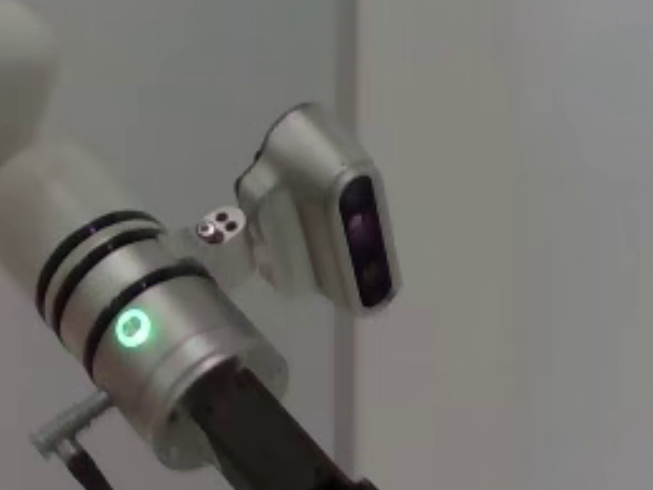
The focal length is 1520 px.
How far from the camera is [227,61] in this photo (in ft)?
4.793

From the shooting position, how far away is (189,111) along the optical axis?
4.779 ft

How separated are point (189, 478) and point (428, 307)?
0.348 m

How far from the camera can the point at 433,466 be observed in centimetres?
123.7

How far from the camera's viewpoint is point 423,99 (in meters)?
1.238

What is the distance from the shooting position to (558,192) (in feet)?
3.256

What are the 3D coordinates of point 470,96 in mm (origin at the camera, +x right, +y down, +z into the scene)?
(109, -112, 1138)

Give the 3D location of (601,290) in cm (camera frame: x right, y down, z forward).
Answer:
(17.1, 2.8, 94.2)

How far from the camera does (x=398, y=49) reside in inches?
51.20

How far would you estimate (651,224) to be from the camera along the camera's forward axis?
0.877 m

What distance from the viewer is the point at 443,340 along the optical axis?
1.205m

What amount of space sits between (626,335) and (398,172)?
1.406 feet

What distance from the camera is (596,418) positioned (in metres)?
0.956

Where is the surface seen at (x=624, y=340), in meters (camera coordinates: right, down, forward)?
(0.180, 0.058, 0.916)

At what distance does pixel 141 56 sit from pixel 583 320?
63.5 centimetres
